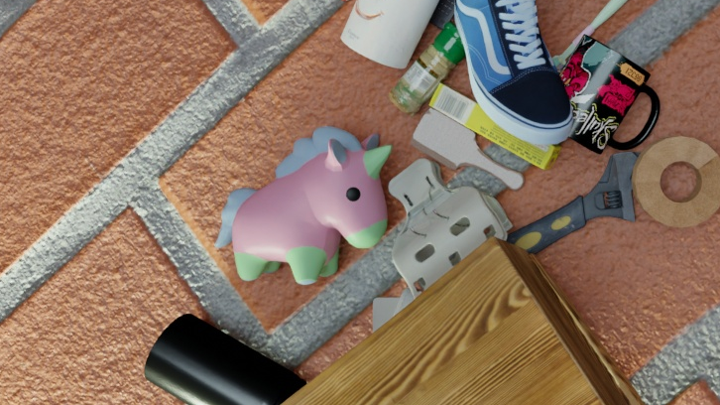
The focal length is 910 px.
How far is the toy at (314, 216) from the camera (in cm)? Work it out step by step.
Edges: (235, 264), (391, 151)
True span parallel to the image plane ~ 21.4 cm
Apparent span = sqrt((391 - 235)**2 + (264 - 151)**2) = 193 px
Distance from the camera = focal length * true span / apparent span = 910 * 21.4 / 193 = 100.9 cm
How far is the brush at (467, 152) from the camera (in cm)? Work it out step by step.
Edges: (417, 125), (523, 183)
True span parallel to the image plane ~ 13.5 cm
Apparent span = sqrt((523 - 417)**2 + (183 - 125)**2) = 121 px
Distance from the camera = focal length * true span / apparent span = 910 * 13.5 / 121 = 101.5 cm
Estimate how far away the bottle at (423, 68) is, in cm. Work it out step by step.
Edges: (458, 34), (397, 107)
True span parallel to the image plane ~ 10.7 cm
Apparent span = sqrt((458 - 397)**2 + (107 - 34)**2) = 95 px
Distance from the camera = focal length * true span / apparent span = 910 * 10.7 / 95 = 102.5 cm
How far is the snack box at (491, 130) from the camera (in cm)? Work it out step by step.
Edges: (432, 94), (554, 161)
True span parallel to the image plane ~ 15.2 cm
Apparent span = sqrt((554 - 432)**2 + (161 - 94)**2) = 139 px
Distance from the camera = focal length * true span / apparent span = 910 * 15.2 / 139 = 99.5 cm
